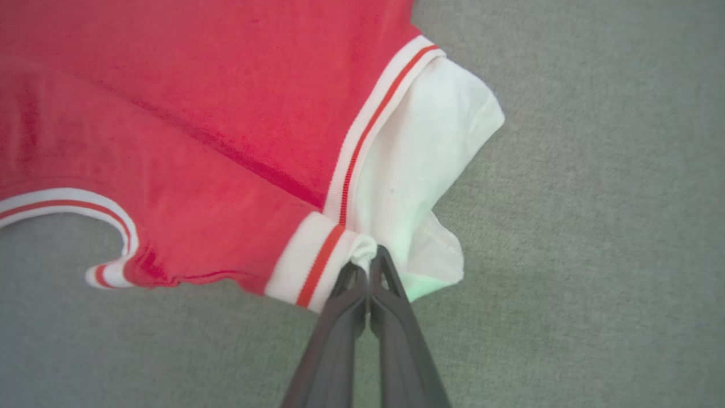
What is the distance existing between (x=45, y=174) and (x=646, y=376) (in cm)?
33.3

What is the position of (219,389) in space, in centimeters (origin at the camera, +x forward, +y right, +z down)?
(14.3, -7.3, 9.5)

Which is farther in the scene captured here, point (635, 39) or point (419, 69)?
point (635, 39)

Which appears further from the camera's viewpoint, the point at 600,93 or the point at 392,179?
the point at 600,93

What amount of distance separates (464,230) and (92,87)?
0.22 m

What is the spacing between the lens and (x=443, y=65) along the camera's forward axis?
5.33 inches

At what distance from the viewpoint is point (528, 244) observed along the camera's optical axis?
14.9 centimetres

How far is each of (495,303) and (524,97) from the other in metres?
0.12

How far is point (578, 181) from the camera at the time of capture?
154 mm

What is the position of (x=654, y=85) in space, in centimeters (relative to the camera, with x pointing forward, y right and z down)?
(16.9, 18.4, -7.4)

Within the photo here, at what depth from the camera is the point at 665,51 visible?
0.580 feet

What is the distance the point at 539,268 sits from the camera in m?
0.15

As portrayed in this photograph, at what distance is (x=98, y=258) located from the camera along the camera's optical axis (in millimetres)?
154

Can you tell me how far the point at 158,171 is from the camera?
13.9 cm

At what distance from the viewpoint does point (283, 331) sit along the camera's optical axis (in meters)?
0.14

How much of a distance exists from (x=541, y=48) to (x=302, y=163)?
6.36 inches

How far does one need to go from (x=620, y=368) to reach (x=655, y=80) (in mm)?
175

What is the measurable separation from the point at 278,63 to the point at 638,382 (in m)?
0.25

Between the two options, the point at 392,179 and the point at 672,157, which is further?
the point at 672,157

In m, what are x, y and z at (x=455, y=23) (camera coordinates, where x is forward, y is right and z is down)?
(0.173, 0.058, -0.112)

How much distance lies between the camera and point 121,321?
14.9 centimetres
